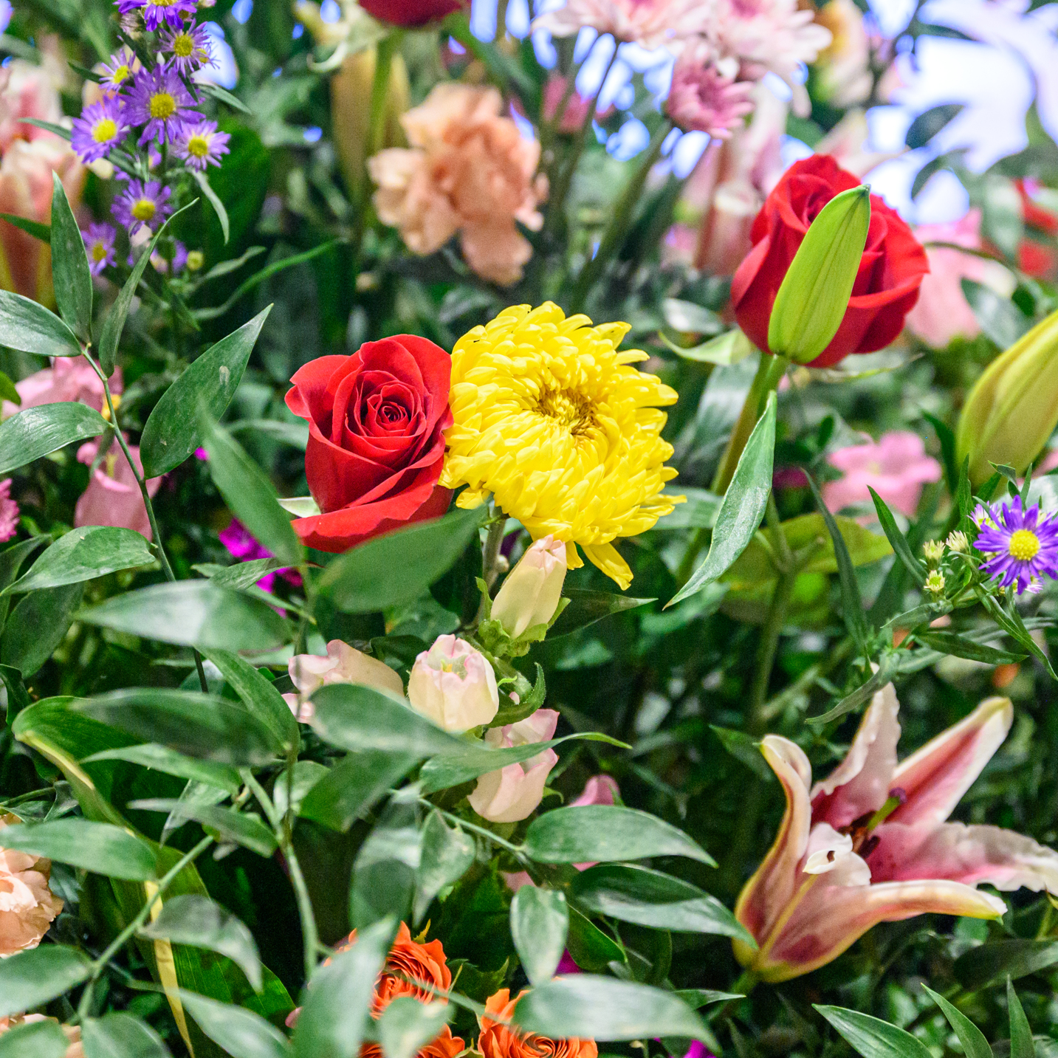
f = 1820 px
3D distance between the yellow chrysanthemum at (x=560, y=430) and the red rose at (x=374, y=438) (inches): 1.9
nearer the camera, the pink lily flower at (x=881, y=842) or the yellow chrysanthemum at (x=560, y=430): yellow chrysanthemum
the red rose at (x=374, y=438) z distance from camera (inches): 18.3
